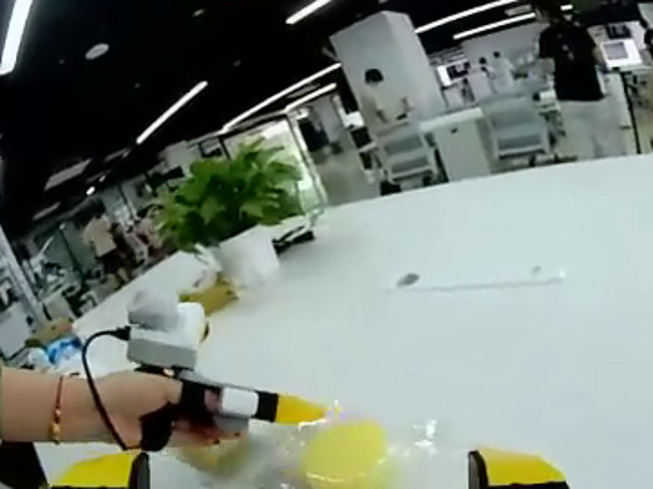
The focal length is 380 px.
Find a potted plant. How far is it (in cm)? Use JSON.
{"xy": [234, 207], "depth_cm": 84.0}
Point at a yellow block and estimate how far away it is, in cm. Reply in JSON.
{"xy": [346, 464], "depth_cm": 27.8}
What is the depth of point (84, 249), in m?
5.290
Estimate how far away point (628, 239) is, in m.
0.411
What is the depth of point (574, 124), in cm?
194.5
